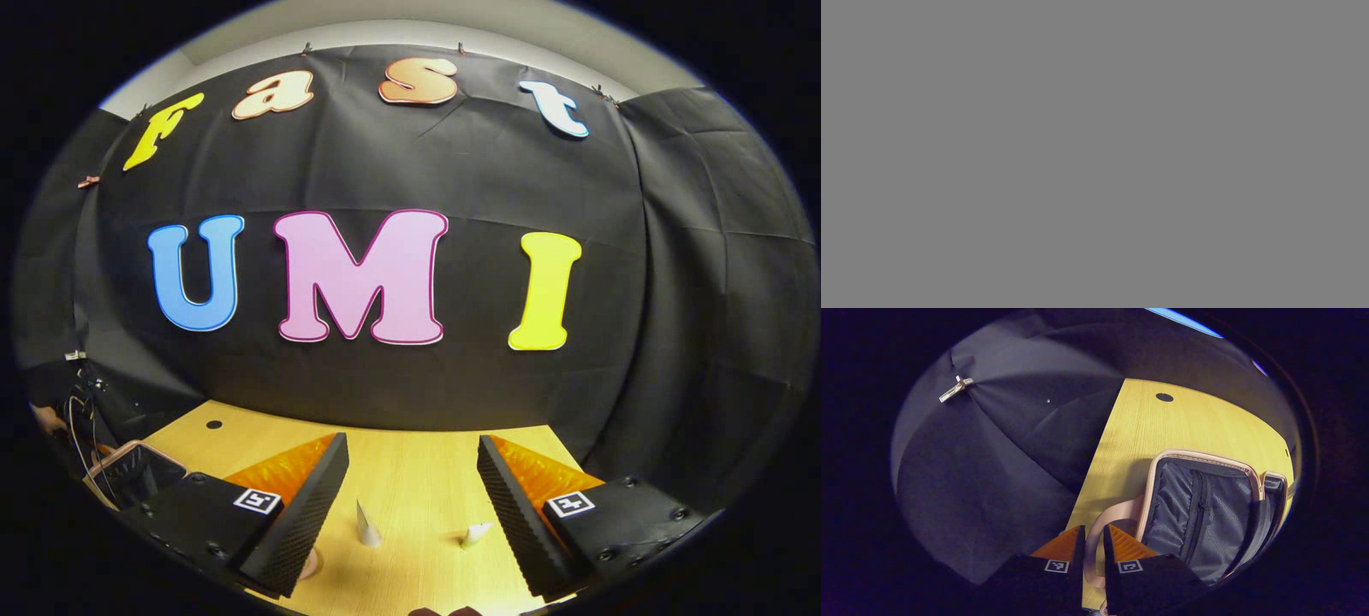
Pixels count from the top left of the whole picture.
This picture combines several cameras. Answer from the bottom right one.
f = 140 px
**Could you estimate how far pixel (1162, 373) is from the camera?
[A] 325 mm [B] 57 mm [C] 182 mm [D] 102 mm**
A

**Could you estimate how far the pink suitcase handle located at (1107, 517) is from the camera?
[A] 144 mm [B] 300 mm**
A

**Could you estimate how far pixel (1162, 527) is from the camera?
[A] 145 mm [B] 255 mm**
A

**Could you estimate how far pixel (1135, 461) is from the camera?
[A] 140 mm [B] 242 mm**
B

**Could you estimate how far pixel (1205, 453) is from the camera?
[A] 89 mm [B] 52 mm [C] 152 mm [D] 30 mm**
C

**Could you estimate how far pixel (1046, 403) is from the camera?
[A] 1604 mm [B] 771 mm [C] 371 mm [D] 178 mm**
C

